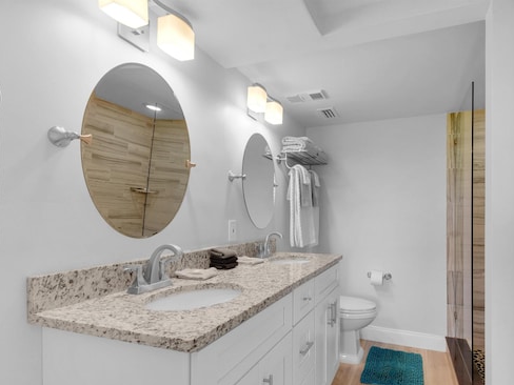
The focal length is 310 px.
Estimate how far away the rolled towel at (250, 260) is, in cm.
194.1
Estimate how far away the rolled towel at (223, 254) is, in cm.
172.6
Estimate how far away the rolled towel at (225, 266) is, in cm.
171.4
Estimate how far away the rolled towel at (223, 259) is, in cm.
171.6
